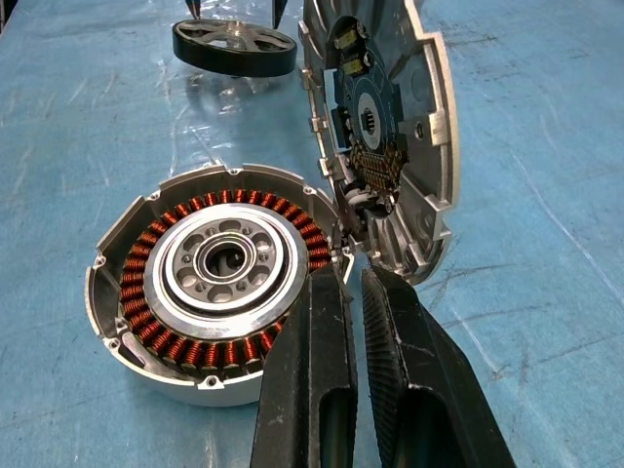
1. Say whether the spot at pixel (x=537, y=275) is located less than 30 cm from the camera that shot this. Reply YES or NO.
YES.
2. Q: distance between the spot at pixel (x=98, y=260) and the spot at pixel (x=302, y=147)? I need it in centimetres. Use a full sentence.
The direct distance between the spot at pixel (x=98, y=260) and the spot at pixel (x=302, y=147) works out to 13.1 cm.
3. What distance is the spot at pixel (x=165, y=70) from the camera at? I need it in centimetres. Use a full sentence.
In camera coordinates, the spot at pixel (x=165, y=70) has a depth of 28.7 cm.
